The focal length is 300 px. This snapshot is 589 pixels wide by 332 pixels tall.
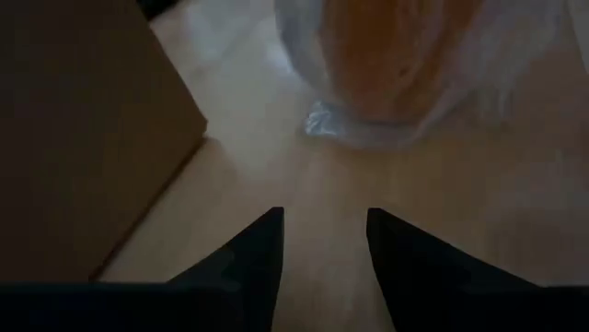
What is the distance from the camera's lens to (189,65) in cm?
29.8

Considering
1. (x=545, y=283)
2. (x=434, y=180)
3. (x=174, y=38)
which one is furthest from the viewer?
(x=174, y=38)

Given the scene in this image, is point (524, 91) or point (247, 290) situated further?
point (524, 91)

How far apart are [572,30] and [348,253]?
0.691 ft

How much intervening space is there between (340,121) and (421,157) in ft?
0.175

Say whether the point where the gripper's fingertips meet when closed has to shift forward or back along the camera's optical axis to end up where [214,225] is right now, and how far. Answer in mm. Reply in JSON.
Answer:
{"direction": "forward", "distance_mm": 47}

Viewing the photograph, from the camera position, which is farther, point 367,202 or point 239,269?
point 367,202

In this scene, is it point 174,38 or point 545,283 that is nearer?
point 545,283

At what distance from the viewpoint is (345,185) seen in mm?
153

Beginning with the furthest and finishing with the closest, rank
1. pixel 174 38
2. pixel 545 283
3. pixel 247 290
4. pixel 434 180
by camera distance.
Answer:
pixel 174 38, pixel 434 180, pixel 545 283, pixel 247 290

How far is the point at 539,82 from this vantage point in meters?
0.168

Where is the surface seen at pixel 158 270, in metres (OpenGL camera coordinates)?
(-0.068, -0.050, -0.146)

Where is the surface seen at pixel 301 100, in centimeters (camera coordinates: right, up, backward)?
(0.3, 4.8, -21.2)

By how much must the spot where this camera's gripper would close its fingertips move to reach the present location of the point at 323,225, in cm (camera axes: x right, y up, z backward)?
(0.2, -0.8, -3.1)

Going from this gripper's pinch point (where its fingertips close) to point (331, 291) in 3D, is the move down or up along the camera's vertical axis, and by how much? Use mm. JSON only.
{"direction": "down", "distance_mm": 31}

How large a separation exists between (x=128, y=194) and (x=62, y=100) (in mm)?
57

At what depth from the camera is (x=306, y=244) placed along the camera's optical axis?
136mm

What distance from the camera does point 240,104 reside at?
22.8 cm

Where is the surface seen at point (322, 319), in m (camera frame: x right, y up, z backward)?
(0.010, -0.057, -0.112)

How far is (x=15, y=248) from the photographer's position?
0.121 meters

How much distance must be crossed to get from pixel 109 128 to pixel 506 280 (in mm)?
164

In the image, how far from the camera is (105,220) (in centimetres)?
15.3

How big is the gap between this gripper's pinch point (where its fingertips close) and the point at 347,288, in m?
0.032

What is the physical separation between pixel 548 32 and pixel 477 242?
0.536 feet

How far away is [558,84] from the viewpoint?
6.45 inches

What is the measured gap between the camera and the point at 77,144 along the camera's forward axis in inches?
5.24

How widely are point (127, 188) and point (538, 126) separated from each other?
0.216 m
